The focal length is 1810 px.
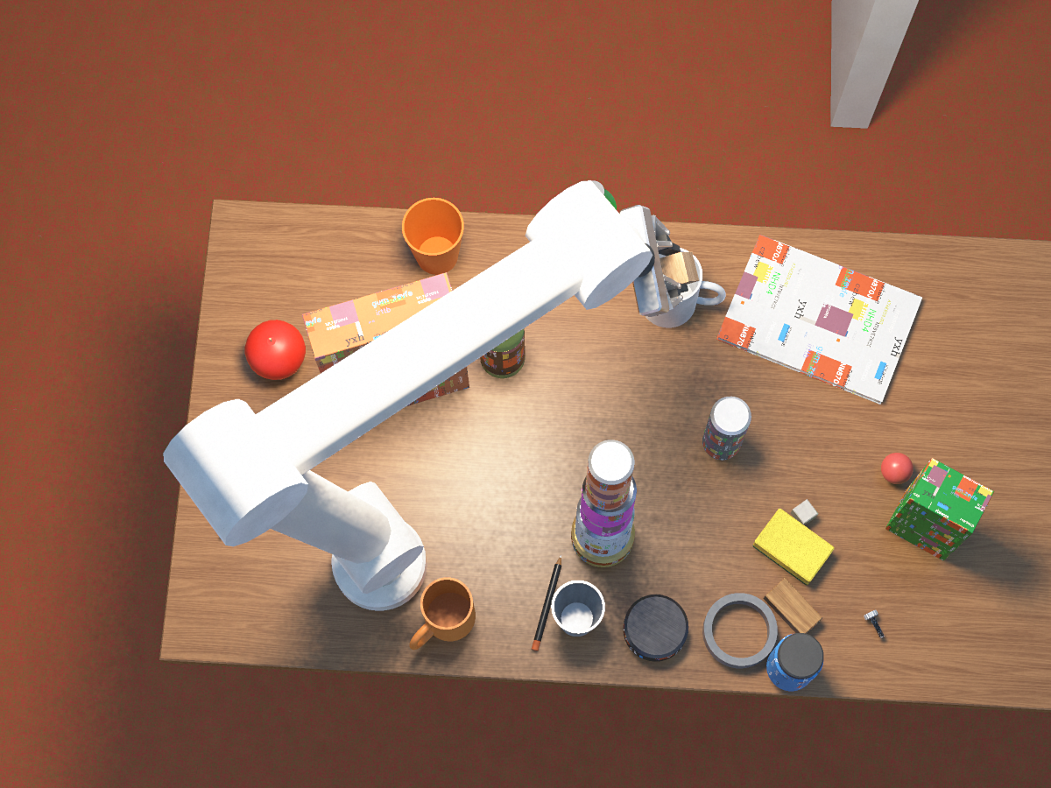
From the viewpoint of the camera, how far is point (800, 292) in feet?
8.29

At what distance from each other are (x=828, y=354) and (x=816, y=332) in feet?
0.12

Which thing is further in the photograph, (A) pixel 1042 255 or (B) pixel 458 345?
(A) pixel 1042 255

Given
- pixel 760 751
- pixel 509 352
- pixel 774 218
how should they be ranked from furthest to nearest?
pixel 774 218
pixel 760 751
pixel 509 352

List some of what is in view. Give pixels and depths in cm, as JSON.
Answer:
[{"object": "jar", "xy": [795, 661], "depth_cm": 227.8}, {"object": "can", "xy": [655, 628], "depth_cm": 236.9}]

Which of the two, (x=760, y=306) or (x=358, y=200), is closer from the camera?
(x=760, y=306)

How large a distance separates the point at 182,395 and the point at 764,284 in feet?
4.10

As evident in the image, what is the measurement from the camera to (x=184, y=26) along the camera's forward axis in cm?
353.0

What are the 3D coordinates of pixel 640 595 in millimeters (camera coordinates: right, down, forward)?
(154, 270, 2417)

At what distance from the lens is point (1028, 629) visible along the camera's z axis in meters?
2.40

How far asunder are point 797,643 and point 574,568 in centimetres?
32.3

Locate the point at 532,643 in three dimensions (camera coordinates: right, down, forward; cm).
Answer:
(1.0, 33.1, 239.3)

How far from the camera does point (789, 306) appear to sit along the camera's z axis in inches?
99.24

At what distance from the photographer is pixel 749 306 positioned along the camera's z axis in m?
2.52

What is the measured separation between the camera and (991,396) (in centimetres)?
249.4

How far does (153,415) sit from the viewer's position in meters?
3.30

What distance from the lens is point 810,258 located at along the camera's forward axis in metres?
2.54

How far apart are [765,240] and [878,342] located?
8.44 inches
